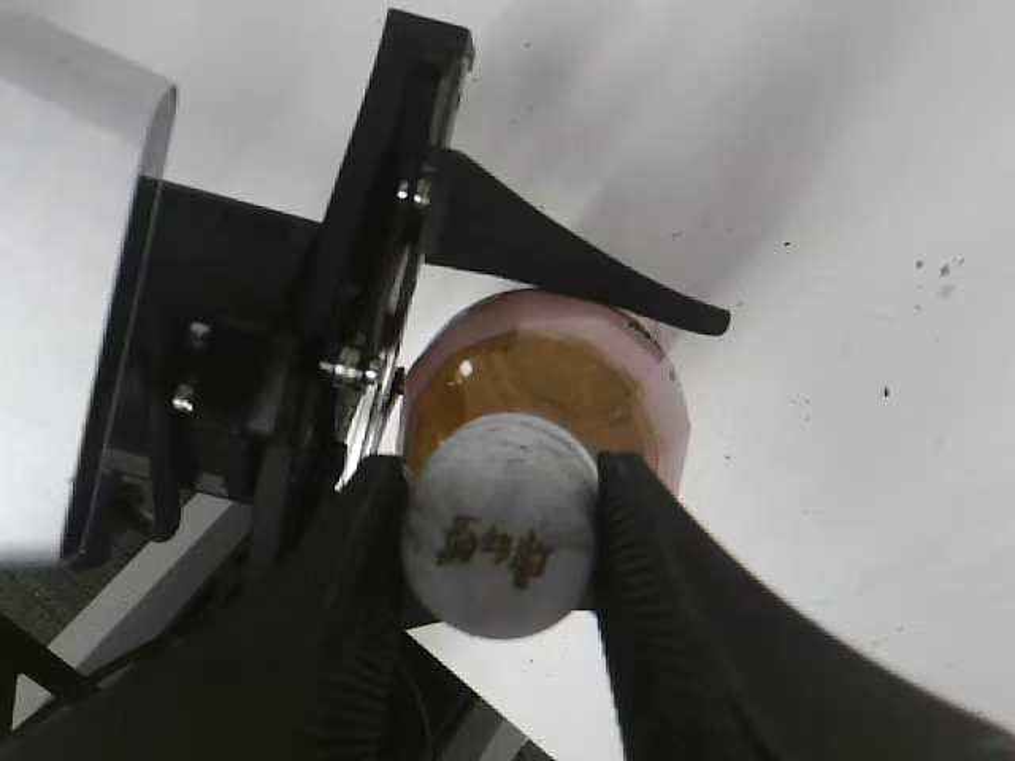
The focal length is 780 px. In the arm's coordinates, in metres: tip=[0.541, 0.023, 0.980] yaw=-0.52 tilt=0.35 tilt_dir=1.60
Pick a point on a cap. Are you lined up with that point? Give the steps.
Cap: pixel (505, 547)
Going straight down, the gripper lands at: (503, 514)
Gap right in the image ≈ 0.004 m
Gap up in the image ≈ 0.001 m
Image right, in the arm's axes = (cos(yaw), sin(yaw)) = (cos(-0.52), sin(-0.52)) = (0.868, -0.497)
Image up, in the arm's axes = (-sin(yaw), cos(yaw)) = (0.497, 0.868)
Move = gap right × image right + gap up × image up = 0.004 × (0.868, -0.497) + 0.001 × (0.497, 0.868) = (0.004, -0.001) m
New position = tip + move = (0.541, 0.023) + (0.004, -0.001) = (0.545, 0.022) m
Distance to move = √(0.004² + (-0.001)²) = 0.004 m
Lined up (within 0.02 m)? 0.004 < 0.02, so yes
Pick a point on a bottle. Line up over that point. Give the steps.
Bottle: pixel (547, 373)
Going straight down, the gripper lands at: (503, 514)
Gap right in the image ≈ 0.004 m
Gap up in the image ≈ 0.019 m
Image right, in the arm's axes = (cos(yaw), sin(yaw)) = (cos(-0.52), sin(-0.52)) = (0.868, -0.497)
Image up, in the arm's axes = (-sin(yaw), cos(yaw)) = (0.497, 0.868)
Move = gap right × image right + gap up × image up = 0.004 × (0.868, -0.497) + 0.019 × (0.497, 0.868) = (0.013, 0.015) m
New position = tip + move = (0.541, 0.023) + (0.013, 0.015) = (0.554, 0.038) m
Distance to move = √(0.013² + 0.015²) = 0.01985 m
Lined up before moving (within 0.02 m)? 0.01985 < 0.02, so yes
